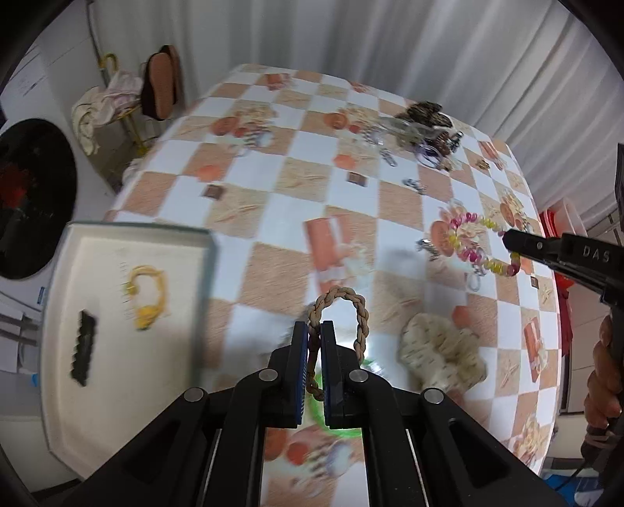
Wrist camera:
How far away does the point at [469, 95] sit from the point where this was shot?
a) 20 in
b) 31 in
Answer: a) 20 in
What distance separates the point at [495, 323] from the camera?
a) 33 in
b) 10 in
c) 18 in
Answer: b) 10 in
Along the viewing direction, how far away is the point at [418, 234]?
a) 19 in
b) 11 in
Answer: b) 11 in
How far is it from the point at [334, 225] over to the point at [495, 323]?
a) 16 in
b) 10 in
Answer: b) 10 in
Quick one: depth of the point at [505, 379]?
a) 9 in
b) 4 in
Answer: a) 9 in
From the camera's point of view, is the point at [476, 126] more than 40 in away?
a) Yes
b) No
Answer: b) No
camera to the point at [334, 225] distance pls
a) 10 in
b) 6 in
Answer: a) 10 in
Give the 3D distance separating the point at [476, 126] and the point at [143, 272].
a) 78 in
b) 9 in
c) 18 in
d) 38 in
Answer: d) 38 in
